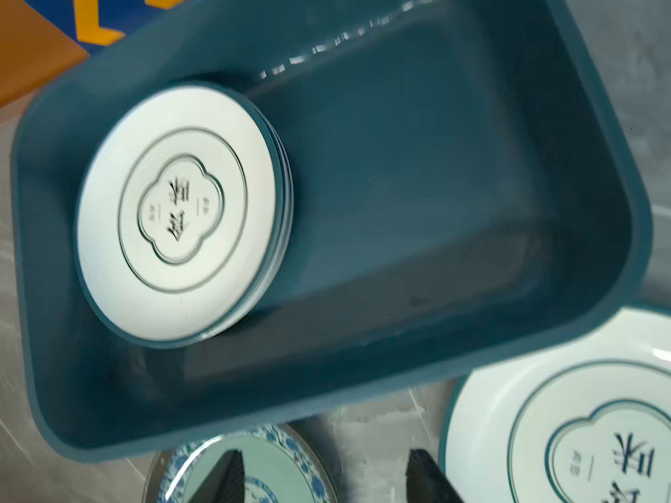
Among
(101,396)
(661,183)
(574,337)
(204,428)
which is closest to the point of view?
(574,337)

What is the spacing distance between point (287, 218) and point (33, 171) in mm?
198

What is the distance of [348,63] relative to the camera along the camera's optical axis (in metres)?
0.27

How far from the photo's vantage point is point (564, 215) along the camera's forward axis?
0.21m

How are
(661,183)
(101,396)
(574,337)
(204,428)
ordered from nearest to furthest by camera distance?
(574,337)
(204,428)
(661,183)
(101,396)

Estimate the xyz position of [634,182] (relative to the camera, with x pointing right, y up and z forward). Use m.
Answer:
(0.125, 0.027, 0.156)

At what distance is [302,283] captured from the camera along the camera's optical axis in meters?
0.26

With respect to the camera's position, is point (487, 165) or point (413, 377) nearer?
point (413, 377)

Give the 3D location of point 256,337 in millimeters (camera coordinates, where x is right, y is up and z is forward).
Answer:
(-59, -59, 259)

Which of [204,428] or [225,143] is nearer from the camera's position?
[204,428]

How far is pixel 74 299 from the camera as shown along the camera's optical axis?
262 millimetres

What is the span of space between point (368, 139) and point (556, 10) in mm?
122

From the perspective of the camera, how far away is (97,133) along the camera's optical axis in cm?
29.4

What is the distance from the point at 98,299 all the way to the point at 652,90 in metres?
0.39

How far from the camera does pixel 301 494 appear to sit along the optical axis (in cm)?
23.7

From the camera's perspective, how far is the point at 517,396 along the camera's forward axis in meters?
0.21

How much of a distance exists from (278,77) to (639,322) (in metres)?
0.28

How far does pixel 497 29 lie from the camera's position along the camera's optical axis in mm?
227

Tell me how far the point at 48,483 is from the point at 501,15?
18.56 inches

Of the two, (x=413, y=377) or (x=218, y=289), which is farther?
(x=218, y=289)

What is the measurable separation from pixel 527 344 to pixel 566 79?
119 millimetres

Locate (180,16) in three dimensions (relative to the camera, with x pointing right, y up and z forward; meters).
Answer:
(-0.102, 0.144, 0.237)

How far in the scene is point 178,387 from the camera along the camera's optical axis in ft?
0.87
